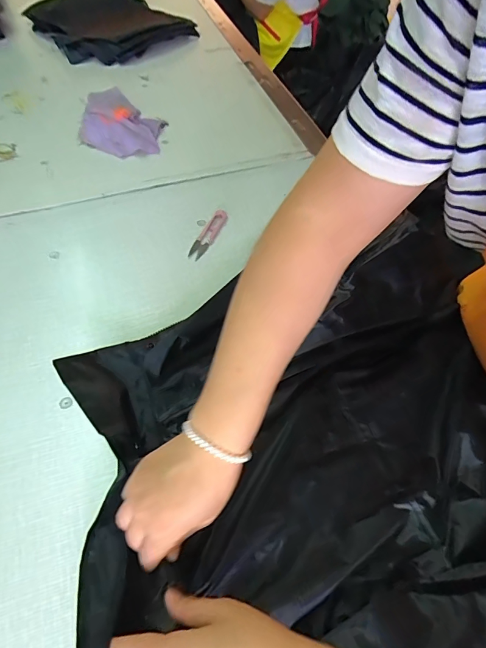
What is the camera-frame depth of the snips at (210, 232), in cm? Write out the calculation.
Opposite edges: (225, 211), (194, 259)
Actual span parallel to the image plane ~ 8.7 cm
Span in the image = sqrt((225 - 194)**2 + (259 - 211)**2) = 57 px
Focal length ~ 380 px
Depth = focal length * actual span / span in the image = 380 * 8.7 / 57 = 58.0 cm
